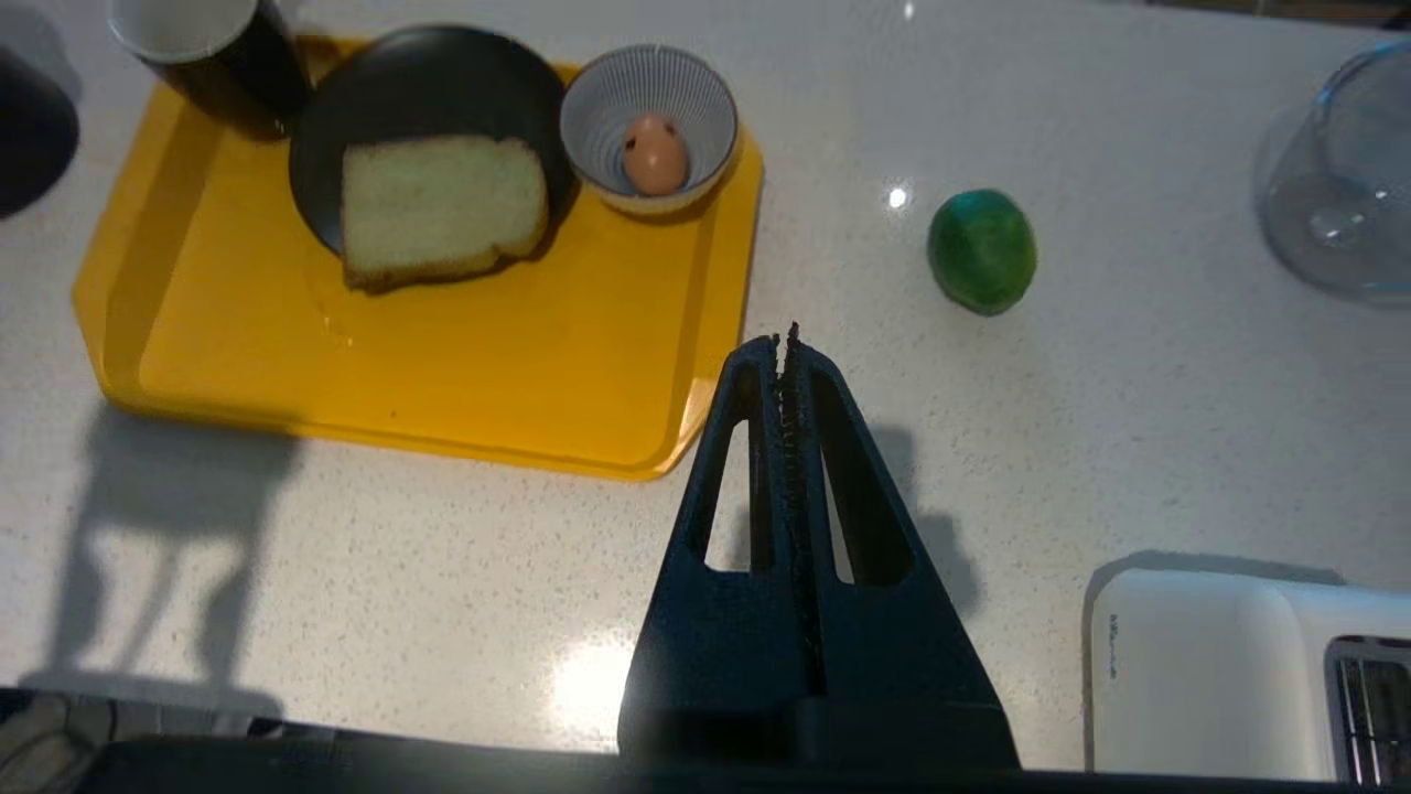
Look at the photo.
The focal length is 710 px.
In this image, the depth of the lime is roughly 44.3 centimetres.
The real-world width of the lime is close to 6.7 centimetres.
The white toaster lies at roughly 30.4 centimetres from the camera.
